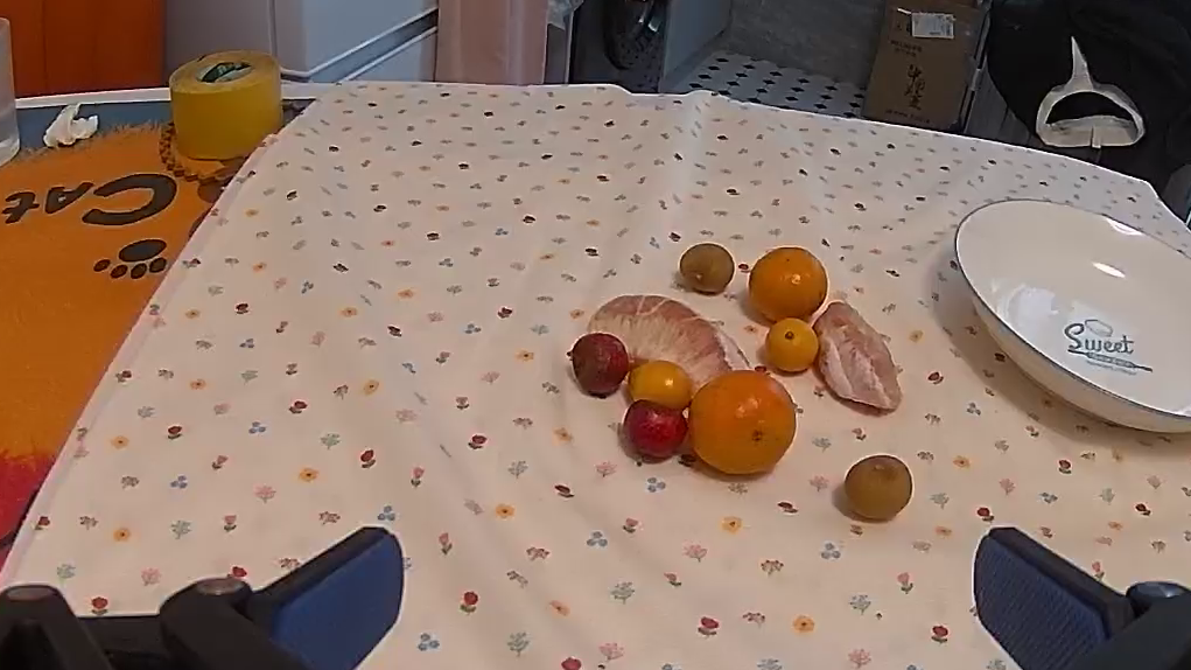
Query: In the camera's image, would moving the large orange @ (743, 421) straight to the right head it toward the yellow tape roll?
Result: No
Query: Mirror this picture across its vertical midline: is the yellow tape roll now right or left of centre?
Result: Right
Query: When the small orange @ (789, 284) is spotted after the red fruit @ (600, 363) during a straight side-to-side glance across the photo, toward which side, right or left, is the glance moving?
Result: Right
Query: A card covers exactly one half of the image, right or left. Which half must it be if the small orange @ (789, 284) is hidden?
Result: Right
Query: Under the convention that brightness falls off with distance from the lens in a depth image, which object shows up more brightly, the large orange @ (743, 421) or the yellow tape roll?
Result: The large orange
